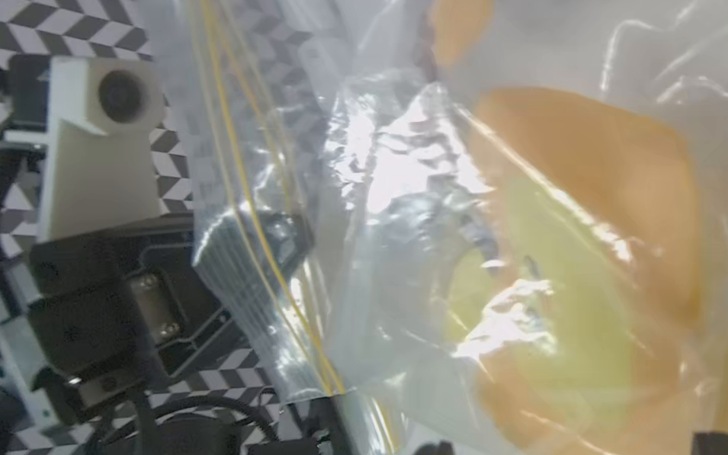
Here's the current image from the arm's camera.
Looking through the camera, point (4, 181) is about 29.6cm away.
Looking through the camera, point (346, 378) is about 17.7cm away.
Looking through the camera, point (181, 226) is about 26.4cm away.
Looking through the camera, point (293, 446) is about 45.7cm away.
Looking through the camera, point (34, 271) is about 25.3cm away.
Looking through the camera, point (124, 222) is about 29.5cm away.
